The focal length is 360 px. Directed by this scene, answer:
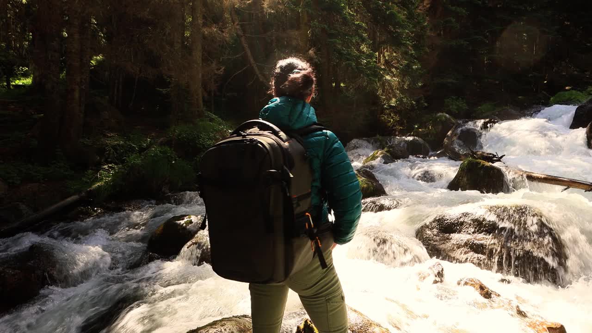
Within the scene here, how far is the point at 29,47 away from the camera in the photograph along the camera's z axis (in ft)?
28.9

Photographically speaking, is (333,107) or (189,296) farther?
(333,107)

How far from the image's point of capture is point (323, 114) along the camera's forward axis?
17.5 meters

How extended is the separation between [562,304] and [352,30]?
12.8 meters

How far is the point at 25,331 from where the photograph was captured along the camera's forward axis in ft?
13.8

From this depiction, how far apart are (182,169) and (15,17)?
206 inches

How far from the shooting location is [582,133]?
11.9 m

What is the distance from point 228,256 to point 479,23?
81.3ft

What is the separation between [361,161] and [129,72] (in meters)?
9.38

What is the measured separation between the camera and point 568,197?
6309 mm

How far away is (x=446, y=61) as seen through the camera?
72.6 ft

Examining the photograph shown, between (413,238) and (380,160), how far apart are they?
7146 mm

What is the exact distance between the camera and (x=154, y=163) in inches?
373

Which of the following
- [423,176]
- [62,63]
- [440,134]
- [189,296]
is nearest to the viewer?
[189,296]

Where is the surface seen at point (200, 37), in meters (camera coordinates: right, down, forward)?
(-3.29, -4.43, 12.34)

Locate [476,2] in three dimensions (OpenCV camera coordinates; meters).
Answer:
(10.43, -9.50, 20.80)

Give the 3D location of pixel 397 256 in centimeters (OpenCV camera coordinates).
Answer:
(154, 137, 546)

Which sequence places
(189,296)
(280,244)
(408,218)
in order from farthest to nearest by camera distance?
(408,218) → (189,296) → (280,244)

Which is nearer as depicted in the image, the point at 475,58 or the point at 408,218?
the point at 408,218

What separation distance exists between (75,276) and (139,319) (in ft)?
6.24

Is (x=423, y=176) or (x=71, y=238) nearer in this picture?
(x=71, y=238)

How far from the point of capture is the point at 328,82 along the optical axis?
16.9m

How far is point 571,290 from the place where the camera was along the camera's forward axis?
463 cm
